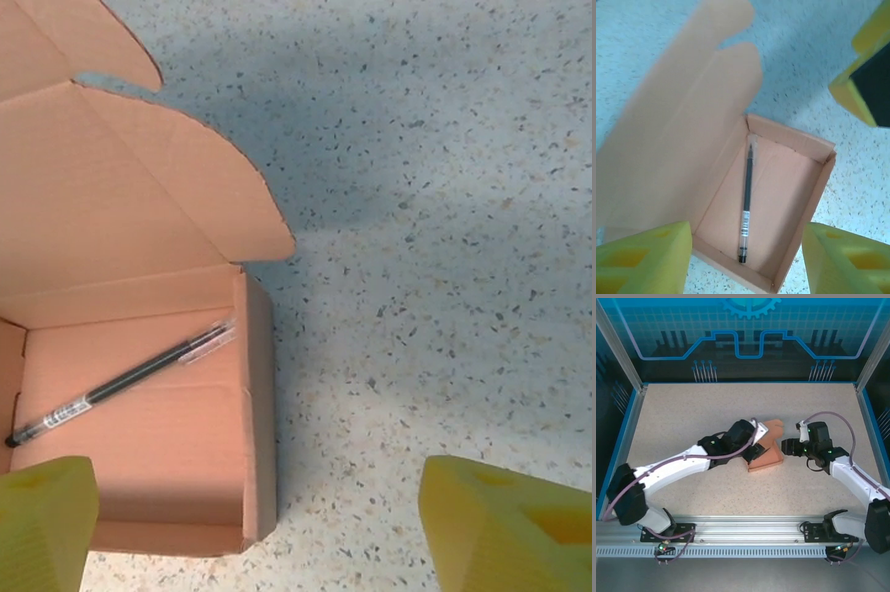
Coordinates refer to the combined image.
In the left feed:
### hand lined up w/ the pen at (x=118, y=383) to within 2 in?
No

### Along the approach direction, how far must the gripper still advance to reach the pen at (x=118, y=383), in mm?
Something like 131 mm.

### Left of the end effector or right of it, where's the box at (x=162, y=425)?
Confirmed: left.

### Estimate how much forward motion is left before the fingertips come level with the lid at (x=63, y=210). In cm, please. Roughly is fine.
Still 9 cm.

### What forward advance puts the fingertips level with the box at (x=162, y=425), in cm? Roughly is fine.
About 11 cm, forward only.

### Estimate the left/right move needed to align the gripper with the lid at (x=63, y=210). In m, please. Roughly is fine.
It's 0.06 m to the left.

